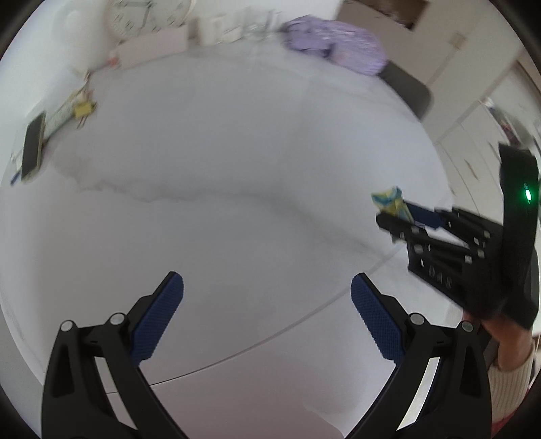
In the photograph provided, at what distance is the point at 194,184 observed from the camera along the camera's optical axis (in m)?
0.271

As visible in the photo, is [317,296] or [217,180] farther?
[217,180]

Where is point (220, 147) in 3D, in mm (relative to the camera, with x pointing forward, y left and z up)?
(301, 73, 113)

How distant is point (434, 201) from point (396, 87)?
465 mm

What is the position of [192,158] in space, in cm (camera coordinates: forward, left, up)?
(28.6, 11.1, 9.2)

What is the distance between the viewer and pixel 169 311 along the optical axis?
0.092 meters

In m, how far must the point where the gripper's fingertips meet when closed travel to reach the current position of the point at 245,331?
0.131

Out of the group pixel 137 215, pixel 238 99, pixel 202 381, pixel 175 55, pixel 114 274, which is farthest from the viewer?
pixel 175 55

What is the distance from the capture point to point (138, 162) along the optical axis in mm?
268

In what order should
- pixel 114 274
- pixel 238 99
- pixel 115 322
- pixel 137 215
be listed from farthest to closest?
pixel 238 99, pixel 137 215, pixel 114 274, pixel 115 322

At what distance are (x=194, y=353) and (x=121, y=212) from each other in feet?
0.676

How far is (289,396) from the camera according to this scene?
0.193 meters

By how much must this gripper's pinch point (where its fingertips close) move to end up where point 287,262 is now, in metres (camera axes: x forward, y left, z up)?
(0.127, -0.025, -0.017)

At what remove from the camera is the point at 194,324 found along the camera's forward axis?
0.210m

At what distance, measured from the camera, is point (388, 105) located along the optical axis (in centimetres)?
47.0

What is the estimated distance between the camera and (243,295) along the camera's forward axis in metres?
0.233

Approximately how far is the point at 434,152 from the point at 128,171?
28.78 inches

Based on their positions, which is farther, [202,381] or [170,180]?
[170,180]

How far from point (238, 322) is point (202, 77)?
0.469m

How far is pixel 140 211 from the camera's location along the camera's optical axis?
0.799 feet

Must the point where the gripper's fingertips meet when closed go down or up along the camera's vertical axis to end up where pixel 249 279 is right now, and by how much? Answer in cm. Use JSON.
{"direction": "down", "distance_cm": 3.6}

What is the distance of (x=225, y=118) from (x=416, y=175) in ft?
1.367

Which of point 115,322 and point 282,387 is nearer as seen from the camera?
point 115,322

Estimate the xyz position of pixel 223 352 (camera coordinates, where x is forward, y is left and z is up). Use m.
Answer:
(0.204, 0.051, -0.153)

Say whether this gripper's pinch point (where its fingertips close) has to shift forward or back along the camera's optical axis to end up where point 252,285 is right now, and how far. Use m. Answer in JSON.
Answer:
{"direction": "forward", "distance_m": 0.109}

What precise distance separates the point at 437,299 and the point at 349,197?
27.3 cm

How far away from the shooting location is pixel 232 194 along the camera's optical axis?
27.7cm
